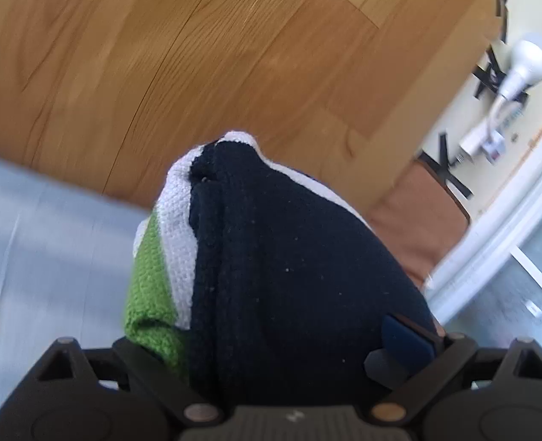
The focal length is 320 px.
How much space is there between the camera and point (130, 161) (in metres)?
0.313

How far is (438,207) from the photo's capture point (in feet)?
1.734

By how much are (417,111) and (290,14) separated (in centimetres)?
21.8

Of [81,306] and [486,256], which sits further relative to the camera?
[486,256]

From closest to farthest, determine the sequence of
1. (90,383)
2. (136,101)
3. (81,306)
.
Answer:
1. (90,383)
2. (81,306)
3. (136,101)

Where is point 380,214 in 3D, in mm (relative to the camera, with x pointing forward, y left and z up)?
(481, -173, 11)

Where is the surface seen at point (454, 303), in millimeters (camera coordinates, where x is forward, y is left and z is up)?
(641, -433, -192)

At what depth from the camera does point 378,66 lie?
1.080 feet

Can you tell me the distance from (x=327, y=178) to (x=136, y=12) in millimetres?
304

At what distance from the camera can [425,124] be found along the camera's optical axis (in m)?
0.398

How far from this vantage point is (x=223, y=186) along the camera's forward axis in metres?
0.123

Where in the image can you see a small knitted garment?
(287,258)

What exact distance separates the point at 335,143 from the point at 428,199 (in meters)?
0.233

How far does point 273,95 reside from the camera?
0.324m

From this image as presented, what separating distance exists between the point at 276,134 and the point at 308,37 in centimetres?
11.8

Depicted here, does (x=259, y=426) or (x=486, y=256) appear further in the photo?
(x=486, y=256)

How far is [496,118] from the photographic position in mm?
411

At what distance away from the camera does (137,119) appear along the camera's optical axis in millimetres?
288

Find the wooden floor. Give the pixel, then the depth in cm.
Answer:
(159, 57), 25.8 cm

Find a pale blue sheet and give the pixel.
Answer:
(10, 228)
